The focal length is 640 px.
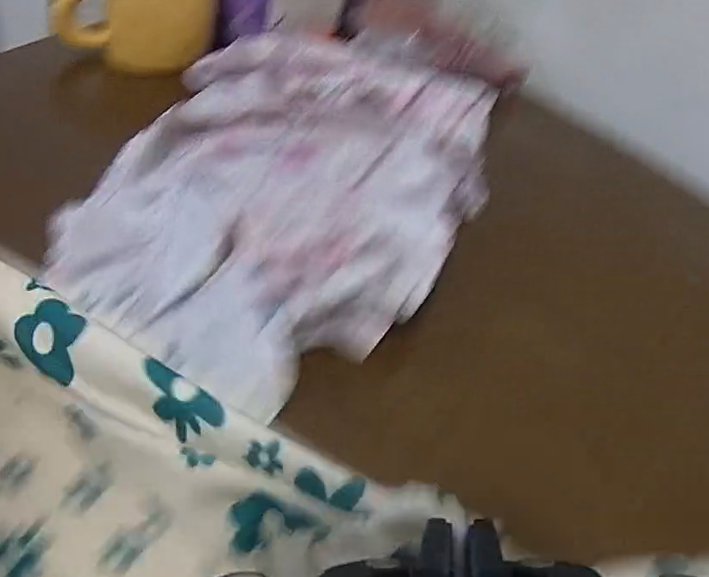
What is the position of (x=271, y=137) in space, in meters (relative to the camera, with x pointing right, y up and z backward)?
(-0.049, 0.086, -0.362)

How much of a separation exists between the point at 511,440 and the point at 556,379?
5.5cm

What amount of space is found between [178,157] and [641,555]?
32.5cm

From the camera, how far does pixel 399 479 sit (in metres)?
0.262

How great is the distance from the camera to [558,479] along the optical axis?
276 mm

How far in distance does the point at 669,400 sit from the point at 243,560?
0.251 meters

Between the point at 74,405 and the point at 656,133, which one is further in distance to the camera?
the point at 656,133

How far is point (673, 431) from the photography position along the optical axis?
312 millimetres

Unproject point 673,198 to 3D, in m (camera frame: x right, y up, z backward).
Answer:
(0.283, 0.089, -0.530)

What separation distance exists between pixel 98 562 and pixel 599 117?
60.7 centimetres

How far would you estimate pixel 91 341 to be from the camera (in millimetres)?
246

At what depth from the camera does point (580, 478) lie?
278 mm

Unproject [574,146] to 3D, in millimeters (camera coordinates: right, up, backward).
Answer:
(196, 134, -556)

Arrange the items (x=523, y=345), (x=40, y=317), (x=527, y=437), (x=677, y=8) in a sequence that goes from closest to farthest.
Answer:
(x=40, y=317), (x=527, y=437), (x=523, y=345), (x=677, y=8)

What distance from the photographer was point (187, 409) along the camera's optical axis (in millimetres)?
239

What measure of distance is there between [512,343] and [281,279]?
0.435 ft

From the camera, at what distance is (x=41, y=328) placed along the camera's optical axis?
9.87 inches

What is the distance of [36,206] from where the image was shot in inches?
13.93

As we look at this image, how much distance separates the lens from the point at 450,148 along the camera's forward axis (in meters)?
0.400

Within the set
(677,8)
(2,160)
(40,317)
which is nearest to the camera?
(40,317)

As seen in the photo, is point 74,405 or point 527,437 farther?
point 527,437

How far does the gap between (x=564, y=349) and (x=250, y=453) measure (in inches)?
7.63

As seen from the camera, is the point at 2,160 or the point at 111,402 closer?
the point at 111,402
